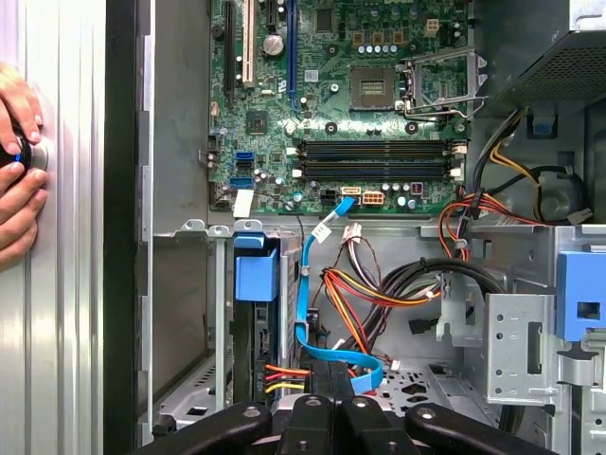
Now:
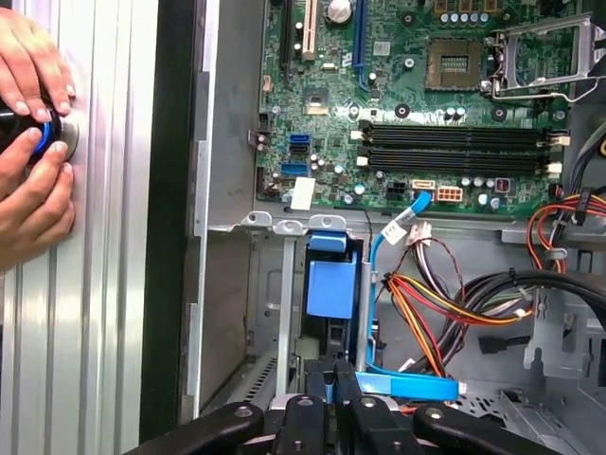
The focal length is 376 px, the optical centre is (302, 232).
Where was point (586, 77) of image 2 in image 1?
[474, 97]
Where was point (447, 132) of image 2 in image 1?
[369, 145]
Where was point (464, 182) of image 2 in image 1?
[384, 187]
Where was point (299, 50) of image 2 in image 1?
[240, 80]
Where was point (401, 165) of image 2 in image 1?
[331, 175]
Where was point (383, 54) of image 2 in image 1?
[312, 80]
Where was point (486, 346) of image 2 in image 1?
[415, 328]
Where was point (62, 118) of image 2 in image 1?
[33, 146]
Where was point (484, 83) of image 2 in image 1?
[398, 103]
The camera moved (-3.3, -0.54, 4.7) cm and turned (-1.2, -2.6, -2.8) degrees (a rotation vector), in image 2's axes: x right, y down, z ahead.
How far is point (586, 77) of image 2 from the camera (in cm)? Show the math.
Match in image 1: (474, 97)
Lens distortion: small
Without the rotation = (474, 97) rotated by (1.2, 2.6, 2.8) degrees = (503, 94)
Parallax in x = 503 − 586 = -83 px
Pixels from centre = 503 − 302 = 201 px
Depth = (focal length × move right − pixels from centre × move ahead) / parallax = (376 × (-3.3) − 201 × 4.7) / (-83) = (-1240.8 − 944.7) / (-83) = -2185.5 / (-83) = 26.3 cm
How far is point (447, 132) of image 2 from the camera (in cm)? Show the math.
Match in image 1: (369, 145)
Lens distortion: small
Without the rotation = (369, 145) rotated by (1.2, 2.6, 2.8) degrees = (392, 140)
Parallax in x = 392 − 447 = -55 px
Pixels from centre = 392 − 302 = 90 px
Depth = (focal length × move right − pixels from centre × move ahead) / parallax = (376 × (-3.3) − 90 × 4.7) / (-55) = (-1240.8 − 423) / (-55) = -1663.8 / (-55) = 30.3 cm
